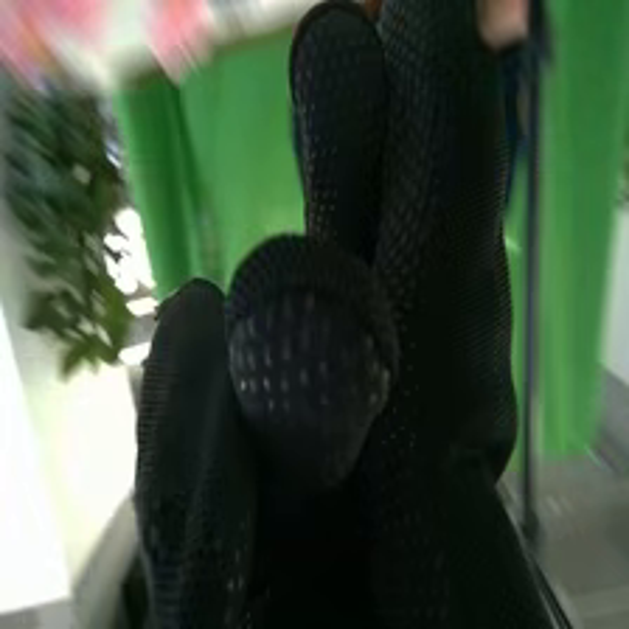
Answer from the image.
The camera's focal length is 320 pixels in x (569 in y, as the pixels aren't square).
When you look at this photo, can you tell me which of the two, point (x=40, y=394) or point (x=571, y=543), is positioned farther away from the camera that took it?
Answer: Point (x=571, y=543).
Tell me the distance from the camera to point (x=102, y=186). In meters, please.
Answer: Around 2.56 metres.
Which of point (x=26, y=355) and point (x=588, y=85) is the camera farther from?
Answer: Point (x=26, y=355).
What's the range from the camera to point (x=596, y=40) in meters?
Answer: Around 1.19 metres.
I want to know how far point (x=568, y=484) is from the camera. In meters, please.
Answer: Around 3.16 metres.
